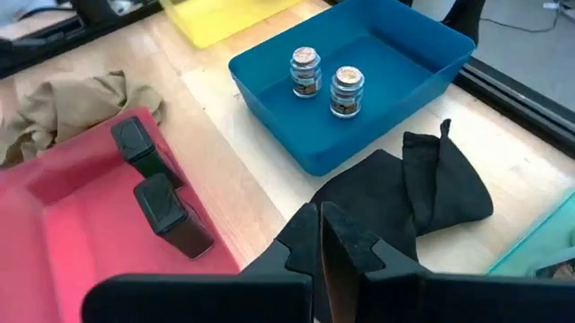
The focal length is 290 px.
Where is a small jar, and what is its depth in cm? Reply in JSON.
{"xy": [346, 81], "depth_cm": 33.7}
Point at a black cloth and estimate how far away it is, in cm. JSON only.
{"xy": [410, 196], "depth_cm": 25.8}
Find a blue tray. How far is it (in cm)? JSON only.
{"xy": [372, 35], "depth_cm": 46.3}
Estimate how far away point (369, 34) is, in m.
0.465
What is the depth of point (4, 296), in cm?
24.7
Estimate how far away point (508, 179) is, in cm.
31.5
